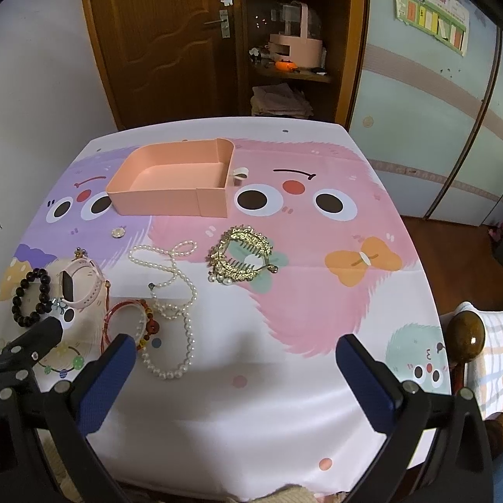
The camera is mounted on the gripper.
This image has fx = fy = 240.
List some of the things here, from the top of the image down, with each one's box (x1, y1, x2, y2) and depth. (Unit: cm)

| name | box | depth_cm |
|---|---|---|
| pink storage box | [106, 139, 234, 217] | 35.2 |
| gold hair claw clip | [206, 225, 278, 285] | 25.5 |
| pearl necklace | [128, 241, 197, 380] | 23.5 |
| pink smartwatch | [59, 248, 105, 309] | 26.1 |
| red bracelet | [101, 299, 159, 354] | 22.3 |

